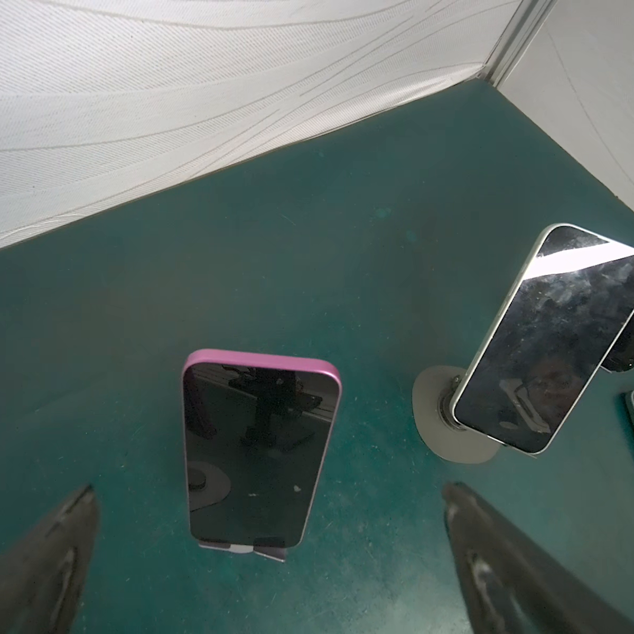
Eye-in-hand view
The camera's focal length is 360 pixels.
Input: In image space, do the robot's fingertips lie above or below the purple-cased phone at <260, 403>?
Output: below
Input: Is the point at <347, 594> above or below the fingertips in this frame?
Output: below
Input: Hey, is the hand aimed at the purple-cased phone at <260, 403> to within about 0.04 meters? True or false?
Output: true
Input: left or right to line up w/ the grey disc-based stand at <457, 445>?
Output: right
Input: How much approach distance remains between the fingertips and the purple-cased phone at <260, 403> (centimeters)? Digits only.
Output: 6.3
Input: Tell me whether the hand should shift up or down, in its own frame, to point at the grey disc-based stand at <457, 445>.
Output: down
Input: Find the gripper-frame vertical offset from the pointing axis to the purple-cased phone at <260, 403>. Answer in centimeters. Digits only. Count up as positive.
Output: -2.2
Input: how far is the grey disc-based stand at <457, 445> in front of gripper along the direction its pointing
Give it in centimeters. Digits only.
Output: 16.6
